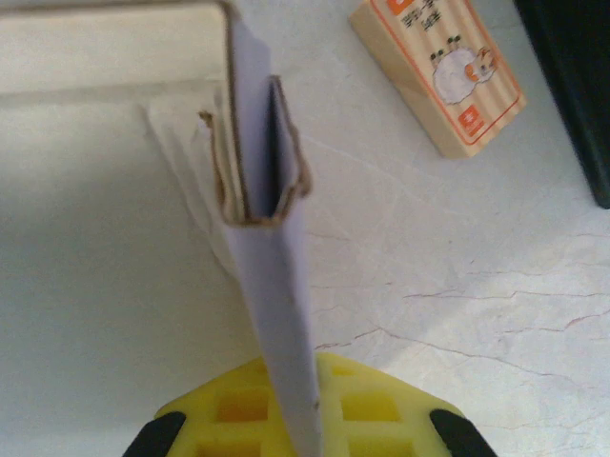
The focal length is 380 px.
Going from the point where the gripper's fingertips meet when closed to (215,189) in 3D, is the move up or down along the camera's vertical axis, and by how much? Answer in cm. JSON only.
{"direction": "up", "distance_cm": 4.7}

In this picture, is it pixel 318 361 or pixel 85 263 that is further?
pixel 85 263

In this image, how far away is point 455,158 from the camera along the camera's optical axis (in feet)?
0.421

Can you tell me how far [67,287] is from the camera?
0.110 meters

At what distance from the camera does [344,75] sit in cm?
12.2

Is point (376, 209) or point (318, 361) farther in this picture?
point (376, 209)

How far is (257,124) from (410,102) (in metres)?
0.053

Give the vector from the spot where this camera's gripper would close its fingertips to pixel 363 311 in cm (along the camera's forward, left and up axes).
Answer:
(4.4, -2.2, 0.5)

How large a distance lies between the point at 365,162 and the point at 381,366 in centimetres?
7.7

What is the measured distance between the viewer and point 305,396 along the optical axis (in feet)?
0.221

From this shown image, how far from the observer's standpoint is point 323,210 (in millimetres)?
127

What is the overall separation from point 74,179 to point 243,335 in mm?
71

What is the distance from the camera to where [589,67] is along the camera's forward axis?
5.16 inches

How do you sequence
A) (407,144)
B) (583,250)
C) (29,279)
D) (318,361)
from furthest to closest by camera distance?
(583,250) → (407,144) → (29,279) → (318,361)

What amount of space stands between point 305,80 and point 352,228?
51mm

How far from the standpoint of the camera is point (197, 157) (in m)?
0.114

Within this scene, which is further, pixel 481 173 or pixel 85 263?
pixel 481 173

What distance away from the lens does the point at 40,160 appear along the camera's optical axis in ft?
0.342

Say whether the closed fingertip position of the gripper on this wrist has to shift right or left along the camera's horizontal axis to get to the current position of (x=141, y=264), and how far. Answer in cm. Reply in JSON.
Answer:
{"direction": "left", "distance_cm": 5.0}

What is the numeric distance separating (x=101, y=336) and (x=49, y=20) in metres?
0.090

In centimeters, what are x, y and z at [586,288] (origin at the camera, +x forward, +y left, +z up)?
(16.2, -12.5, -2.6)

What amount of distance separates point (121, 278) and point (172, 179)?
34 millimetres

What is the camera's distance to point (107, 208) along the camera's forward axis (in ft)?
0.362

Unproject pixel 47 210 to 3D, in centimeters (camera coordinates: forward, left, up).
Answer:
(10.6, 7.2, 0.5)

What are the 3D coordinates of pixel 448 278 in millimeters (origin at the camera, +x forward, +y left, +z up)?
(144, -57, -19)

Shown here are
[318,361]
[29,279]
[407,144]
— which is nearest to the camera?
[318,361]

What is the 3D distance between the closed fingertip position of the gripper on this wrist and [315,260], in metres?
0.044
